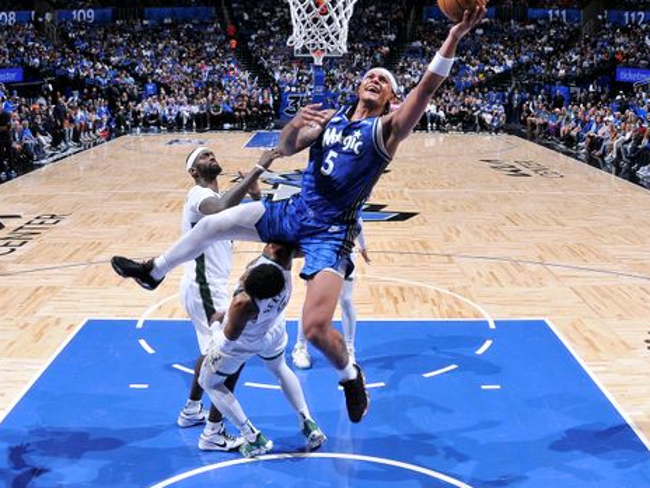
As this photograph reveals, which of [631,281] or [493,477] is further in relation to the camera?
[631,281]

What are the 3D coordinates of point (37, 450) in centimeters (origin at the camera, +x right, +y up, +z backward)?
(-199, -143, -639)

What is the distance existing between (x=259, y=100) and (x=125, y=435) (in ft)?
91.5

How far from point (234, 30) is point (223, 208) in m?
36.2

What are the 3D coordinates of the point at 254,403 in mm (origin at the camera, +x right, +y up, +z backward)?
(-554, -1245, -7253)

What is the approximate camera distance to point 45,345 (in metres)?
8.59

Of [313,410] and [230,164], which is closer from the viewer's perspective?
[313,410]

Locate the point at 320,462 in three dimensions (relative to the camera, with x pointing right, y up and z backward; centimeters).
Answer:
(-3, -146, -623)

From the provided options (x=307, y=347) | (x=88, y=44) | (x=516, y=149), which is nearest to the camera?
(x=307, y=347)

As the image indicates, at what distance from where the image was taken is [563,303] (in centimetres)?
1018

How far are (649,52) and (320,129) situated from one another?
3347 cm

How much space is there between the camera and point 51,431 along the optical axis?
6688mm

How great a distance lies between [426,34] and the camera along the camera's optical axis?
39330mm

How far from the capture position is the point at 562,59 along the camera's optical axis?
1491 inches

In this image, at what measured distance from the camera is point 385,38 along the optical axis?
1556 inches

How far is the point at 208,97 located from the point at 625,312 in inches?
954

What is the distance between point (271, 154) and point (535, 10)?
137 ft

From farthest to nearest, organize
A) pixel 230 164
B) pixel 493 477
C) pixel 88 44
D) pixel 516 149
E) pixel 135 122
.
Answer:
1. pixel 88 44
2. pixel 135 122
3. pixel 516 149
4. pixel 230 164
5. pixel 493 477

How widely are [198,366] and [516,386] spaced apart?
2.70m

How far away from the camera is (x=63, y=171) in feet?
68.3

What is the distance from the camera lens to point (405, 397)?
24.4ft

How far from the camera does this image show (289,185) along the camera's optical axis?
17713mm

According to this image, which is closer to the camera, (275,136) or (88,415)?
(88,415)
